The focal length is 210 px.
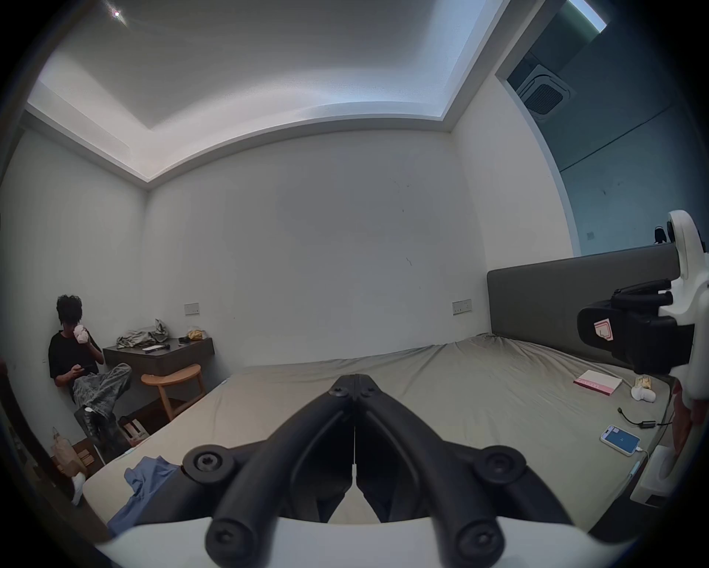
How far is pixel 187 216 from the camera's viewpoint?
1449mm

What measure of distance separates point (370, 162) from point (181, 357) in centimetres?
201.1

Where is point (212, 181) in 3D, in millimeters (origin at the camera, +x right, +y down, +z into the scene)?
(-1293, -937, 1467)

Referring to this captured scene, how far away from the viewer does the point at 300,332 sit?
57.18 inches

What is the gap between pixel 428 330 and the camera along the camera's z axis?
1.48 m

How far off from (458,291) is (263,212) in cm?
162.7

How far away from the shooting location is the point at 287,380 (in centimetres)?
114.2

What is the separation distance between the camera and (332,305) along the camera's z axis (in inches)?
57.69

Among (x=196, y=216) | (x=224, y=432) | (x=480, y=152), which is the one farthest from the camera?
(x=196, y=216)

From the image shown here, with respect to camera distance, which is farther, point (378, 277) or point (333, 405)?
point (378, 277)

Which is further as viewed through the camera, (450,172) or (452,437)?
(450,172)

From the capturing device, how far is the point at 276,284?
4.782 feet

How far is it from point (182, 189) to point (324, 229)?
155.3 cm

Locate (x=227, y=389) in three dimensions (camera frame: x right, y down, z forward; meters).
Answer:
(-0.749, 0.617, 0.991)

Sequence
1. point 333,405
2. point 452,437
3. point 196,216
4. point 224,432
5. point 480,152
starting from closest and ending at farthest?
1. point 333,405
2. point 452,437
3. point 224,432
4. point 480,152
5. point 196,216

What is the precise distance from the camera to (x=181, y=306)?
1.42m

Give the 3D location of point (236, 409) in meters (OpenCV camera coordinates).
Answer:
(-0.558, 0.591, 0.777)

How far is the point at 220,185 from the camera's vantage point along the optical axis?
1468 mm

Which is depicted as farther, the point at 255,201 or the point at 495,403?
the point at 255,201

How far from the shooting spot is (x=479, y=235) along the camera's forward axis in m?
1.52

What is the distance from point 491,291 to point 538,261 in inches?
20.24

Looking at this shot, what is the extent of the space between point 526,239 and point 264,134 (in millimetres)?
2124

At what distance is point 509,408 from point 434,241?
48.85 inches
